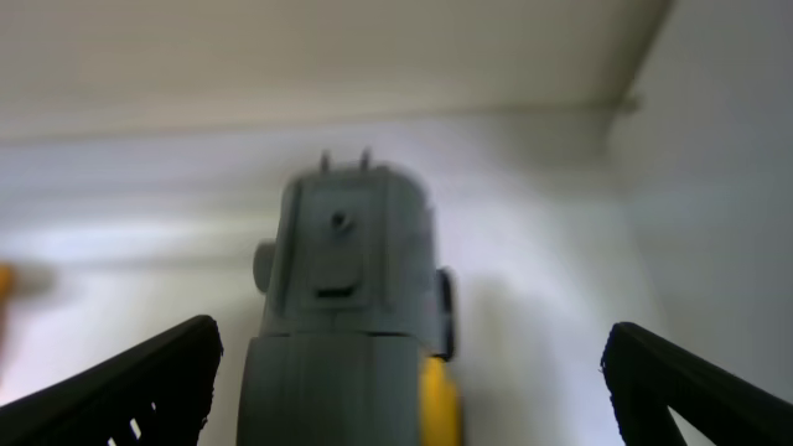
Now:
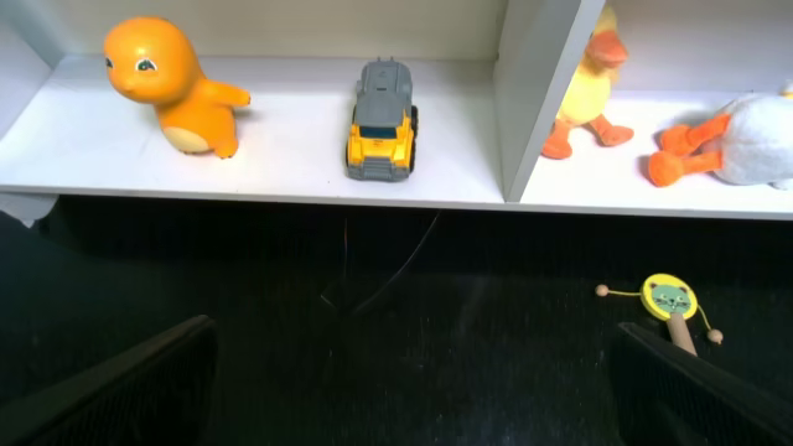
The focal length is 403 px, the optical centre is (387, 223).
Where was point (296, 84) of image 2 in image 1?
[156, 197]
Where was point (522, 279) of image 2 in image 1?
out of view
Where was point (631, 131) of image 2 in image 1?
out of view
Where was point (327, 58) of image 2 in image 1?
[229, 128]
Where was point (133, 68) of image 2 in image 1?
out of view
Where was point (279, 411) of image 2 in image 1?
out of view
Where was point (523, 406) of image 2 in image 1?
out of view
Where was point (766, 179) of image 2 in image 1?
out of view
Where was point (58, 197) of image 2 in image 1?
out of view
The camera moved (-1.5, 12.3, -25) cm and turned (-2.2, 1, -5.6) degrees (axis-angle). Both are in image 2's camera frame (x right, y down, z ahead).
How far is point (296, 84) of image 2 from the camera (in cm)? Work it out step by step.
Match in image 1: (156, 197)
Lens distortion: small
With the camera's turn undone = (156, 197) rotated by (2.2, -1, 5.6) degrees = (150, 158)
Shift in x = 150 - 296 = -146 px
Pixels from centre = 150 - 387 = -237 px
Depth = (focal length · move right - pixels from centre · move ahead) / shift = (403 · (-1.5) - (-237) · (-25)) / (-146) = (-604.5 - 5925) / (-146) = -6529.5 / (-146) = 44.7 cm
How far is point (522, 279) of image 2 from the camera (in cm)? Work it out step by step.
Match in image 1: out of view, so can't triangulate
Depth ≈ 42.1 cm
